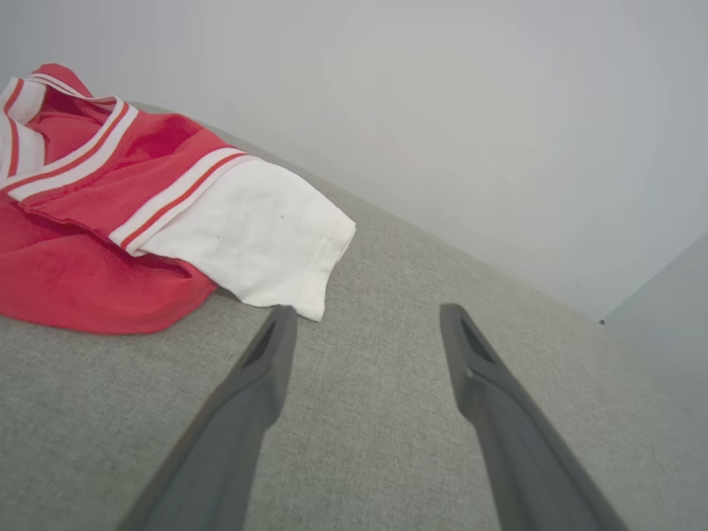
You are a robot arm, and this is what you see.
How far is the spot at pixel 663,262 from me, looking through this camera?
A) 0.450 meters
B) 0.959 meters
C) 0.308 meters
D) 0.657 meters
D)
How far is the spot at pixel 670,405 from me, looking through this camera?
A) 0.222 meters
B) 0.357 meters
B)
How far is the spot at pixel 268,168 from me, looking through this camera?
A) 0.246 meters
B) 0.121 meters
A)
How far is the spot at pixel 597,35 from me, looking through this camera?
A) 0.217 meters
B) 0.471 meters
B)
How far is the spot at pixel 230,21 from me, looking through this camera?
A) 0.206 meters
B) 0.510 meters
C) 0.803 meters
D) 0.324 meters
B)
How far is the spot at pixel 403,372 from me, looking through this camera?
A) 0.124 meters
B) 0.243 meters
B)
